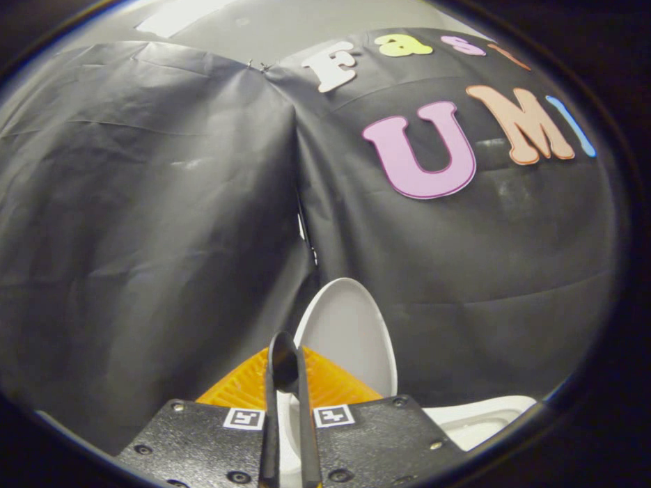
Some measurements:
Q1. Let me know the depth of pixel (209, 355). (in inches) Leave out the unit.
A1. 12.9

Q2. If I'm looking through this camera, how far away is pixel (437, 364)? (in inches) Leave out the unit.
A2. 19.1

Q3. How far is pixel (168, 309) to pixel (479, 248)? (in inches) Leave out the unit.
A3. 26.2

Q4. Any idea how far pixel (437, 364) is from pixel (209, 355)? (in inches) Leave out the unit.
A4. 23.0

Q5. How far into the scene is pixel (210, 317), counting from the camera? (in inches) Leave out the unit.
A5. 13.9

